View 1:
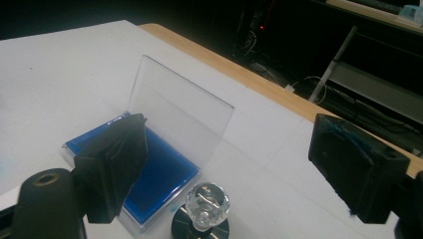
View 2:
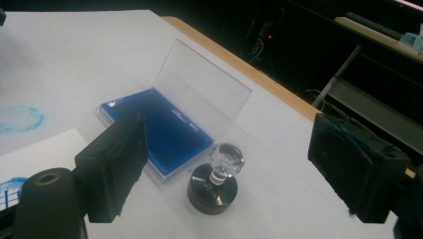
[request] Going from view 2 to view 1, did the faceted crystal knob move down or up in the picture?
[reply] down
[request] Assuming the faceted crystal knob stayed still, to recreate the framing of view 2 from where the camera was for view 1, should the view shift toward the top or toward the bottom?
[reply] toward the bottom
